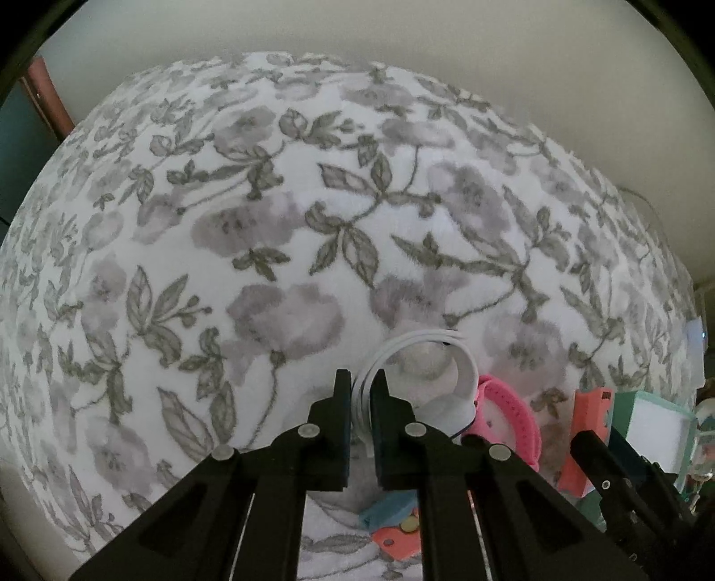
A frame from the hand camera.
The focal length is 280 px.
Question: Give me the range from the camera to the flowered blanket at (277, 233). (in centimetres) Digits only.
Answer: 16.7

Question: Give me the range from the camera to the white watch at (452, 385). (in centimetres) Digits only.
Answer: 14.7

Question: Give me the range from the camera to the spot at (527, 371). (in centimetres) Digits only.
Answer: 15.1

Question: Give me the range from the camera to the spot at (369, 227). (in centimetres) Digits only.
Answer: 17.1

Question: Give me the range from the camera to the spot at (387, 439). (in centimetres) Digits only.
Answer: 7.6

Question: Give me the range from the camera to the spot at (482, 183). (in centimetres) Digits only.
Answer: 19.1

